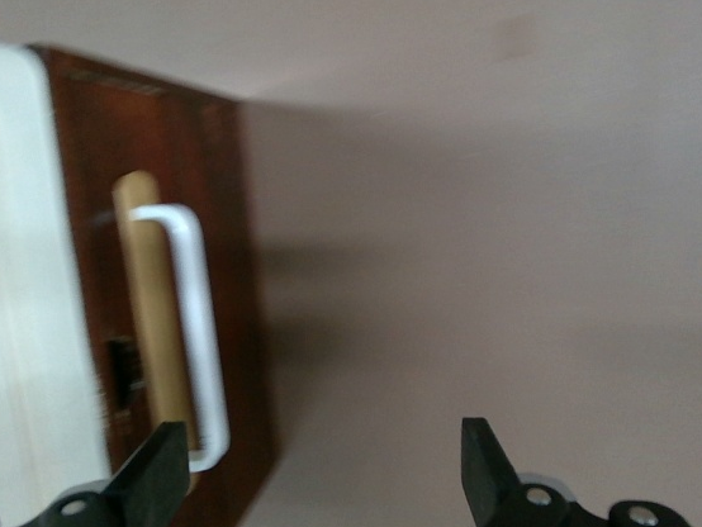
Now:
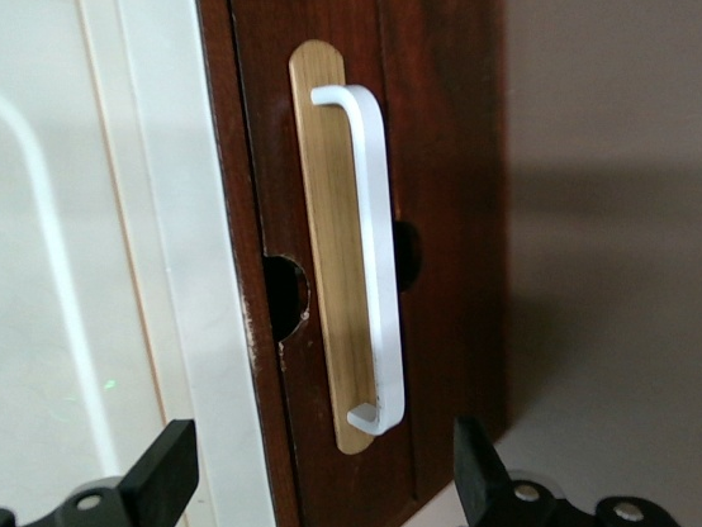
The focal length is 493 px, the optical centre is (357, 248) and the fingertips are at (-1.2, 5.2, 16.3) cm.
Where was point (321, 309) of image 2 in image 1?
[153, 376]
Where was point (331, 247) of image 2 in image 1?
[159, 325]
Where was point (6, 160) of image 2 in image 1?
out of view
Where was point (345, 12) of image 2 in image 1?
[147, 149]
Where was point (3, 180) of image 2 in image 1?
out of view
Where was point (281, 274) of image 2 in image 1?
[122, 352]
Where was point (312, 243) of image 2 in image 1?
[143, 325]
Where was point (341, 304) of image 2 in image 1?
[170, 369]
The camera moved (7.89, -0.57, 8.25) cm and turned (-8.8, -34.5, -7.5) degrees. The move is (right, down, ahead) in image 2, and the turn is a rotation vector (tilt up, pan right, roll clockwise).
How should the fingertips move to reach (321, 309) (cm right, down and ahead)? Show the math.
In image 1: (153, 376)
Lens distortion: small
With the camera's turn undone = (153, 376) rotated by (8.8, 34.5, 7.5) degrees = (454, 284)
Disparity in x = 454 - 321 = 133 px
Pixels from centre = 454 - 357 = 97 px
Depth = (focal length * move right - pixels from centre * move ahead) / disparity = (493 * 7.89 - 97 * 8.25) / 133 = (3889.77 - 800.25) / 133 = 3089.52 / 133 = 23.2 cm
Right of the camera = (x - centre x) * depth / focal length = (321 - 357) * 23.2 / 493 = -1.7 cm
Down from the camera = (y - centre y) * depth / focal length = (309 - 248) * 23.2 / 493 = 2.9 cm
Offset = (right, down, depth) - fingertips = (-1.7, 2.9, 23.2) - (-1.2, 5.2, 16.3) = (-0.5, -2.3, 6.9) cm
Would the fingertips close on that exact spot? no
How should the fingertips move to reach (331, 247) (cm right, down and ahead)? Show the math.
In image 1: (159, 325)
Lens distortion: small
With the camera's turn undone = (159, 325) rotated by (8.8, 34.5, 7.5) degrees = (465, 239)
Disparity in x = 465 - 331 = 134 px
Pixels from centre = 465 - 357 = 108 px
Depth = (focal length * move right - pixels from centre * move ahead) / disparity = (493 * 7.89 - 108 * 8.25) / 134 = (3889.77 - 891) / 134 = 2998.77 / 134 = 22.4 cm
Right of the camera = (x - centre x) * depth / focal length = (331 - 357) * 22.4 / 493 = -1.2 cm
Down from the camera = (y - centre y) * depth / focal length = (247 - 248) * 22.4 / 493 = 0.0 cm
Offset = (right, down, depth) - fingertips = (-1.2, 0.0, 22.4) - (-1.2, 5.2, 16.3) = (0.0, -5.2, 6.1) cm
Would the fingertips close on that exact spot? no
